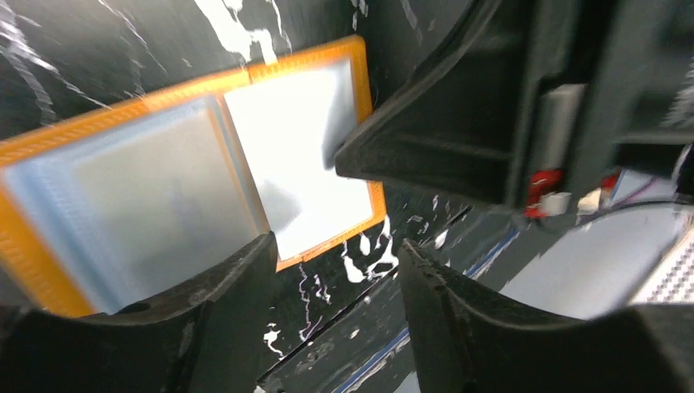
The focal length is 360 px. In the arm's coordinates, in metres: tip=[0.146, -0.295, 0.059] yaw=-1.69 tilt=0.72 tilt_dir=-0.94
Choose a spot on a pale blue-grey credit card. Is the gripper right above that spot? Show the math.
Pale blue-grey credit card: at (140, 196)
Going straight down, the gripper lands at: (289, 204)
Offset right in the image ≈ -0.066 m
Offset up in the image ≈ 0.018 m
Image right, in the arm's axes = (cos(yaw), sin(yaw)) = (cos(-1.69), sin(-1.69)) = (-0.119, -0.993)
Image up, in the arm's axes = (-sin(yaw), cos(yaw)) = (0.993, -0.119)
Move = offset right × image right + offset up × image up = -0.066 × (-0.119, -0.993) + 0.018 × (0.993, -0.119) = (0.026, 0.063) m
Target = tip + move = (0.146, -0.295) + (0.026, 0.063) = (0.172, -0.232) m
Distance to move = √(0.026² + 0.063²) = 0.068 m
Lined up (within 0.02 m)? 0.068 ≥ 0.02, so no
